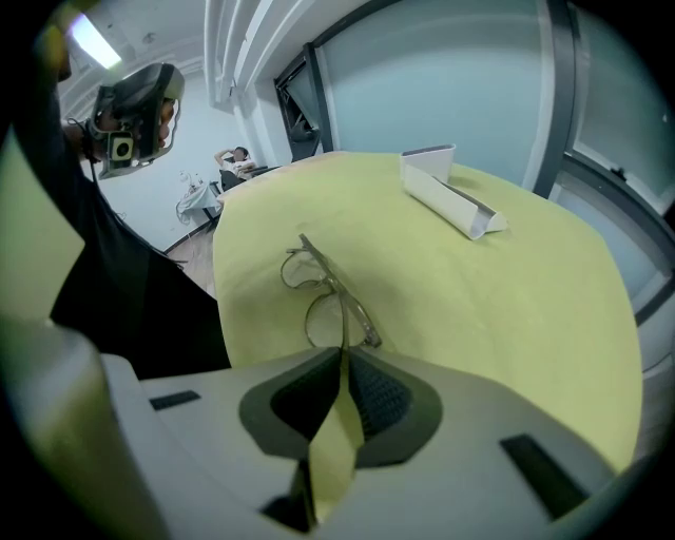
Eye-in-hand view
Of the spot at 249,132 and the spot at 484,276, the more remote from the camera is the spot at 249,132.
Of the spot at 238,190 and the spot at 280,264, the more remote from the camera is the spot at 238,190.
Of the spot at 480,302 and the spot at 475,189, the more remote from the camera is the spot at 475,189.
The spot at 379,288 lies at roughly one hundred forty-five millimetres from the camera.
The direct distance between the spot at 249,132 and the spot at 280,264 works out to three thousand thirty-six millimetres.
